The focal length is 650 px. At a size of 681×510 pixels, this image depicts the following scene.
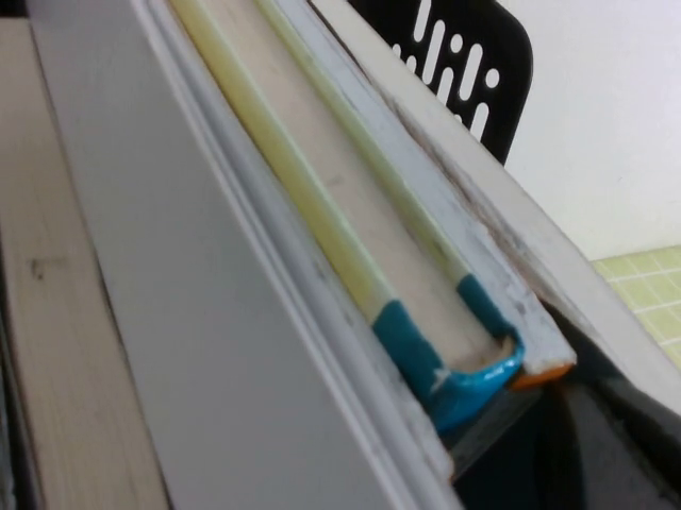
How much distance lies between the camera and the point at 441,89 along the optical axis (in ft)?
0.953

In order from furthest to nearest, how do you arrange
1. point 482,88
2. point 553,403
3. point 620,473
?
point 482,88
point 553,403
point 620,473

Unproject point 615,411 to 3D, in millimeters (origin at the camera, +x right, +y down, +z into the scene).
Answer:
(41, 23, 99)

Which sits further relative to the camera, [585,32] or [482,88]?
[585,32]

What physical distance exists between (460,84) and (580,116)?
0.228 metres

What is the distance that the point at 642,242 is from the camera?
740 mm

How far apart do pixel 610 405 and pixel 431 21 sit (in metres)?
0.230

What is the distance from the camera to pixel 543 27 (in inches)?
14.92

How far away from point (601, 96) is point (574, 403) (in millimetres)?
416

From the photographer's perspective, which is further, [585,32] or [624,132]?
[624,132]

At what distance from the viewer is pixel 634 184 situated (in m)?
0.608

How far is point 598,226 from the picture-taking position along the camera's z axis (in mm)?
643

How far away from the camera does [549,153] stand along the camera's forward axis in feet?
1.607

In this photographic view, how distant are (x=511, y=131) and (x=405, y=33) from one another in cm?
7.9

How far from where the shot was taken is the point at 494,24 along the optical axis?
0.261 meters

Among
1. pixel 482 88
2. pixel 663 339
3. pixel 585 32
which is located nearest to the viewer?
pixel 482 88

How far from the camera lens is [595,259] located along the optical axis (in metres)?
0.717

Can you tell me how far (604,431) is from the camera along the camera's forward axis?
92mm

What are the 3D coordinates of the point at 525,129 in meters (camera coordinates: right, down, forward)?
(0.127, -0.092, 0.449)

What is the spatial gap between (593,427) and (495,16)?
0.207m

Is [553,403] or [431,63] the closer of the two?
[553,403]

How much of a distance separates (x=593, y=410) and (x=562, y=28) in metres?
0.345

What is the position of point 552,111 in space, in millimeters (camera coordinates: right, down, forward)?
(145, -104, 448)
